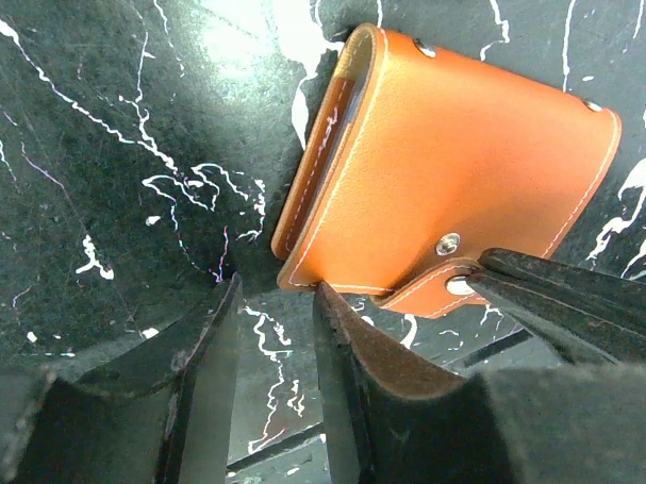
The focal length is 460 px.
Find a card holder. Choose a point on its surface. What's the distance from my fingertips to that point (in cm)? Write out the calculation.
Where the fingertips would meet: at (273, 288), depth ≈ 14.9 cm
Card holder: at (461, 149), depth ≈ 12.7 cm
Ahead = object depth - fingertip depth = 12.7 - 14.9 = -2.2 cm
Right of the fingertips ≈ 5.2 cm
Down from the fingertips ≈ -4.1 cm
Straight-line distance = √(ahead² + right² + down²) = √((-2.2)² + 5.2² + (-4.1)²) = 7.0 cm
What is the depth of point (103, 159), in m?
0.11
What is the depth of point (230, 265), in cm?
14.5
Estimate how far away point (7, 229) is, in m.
0.11
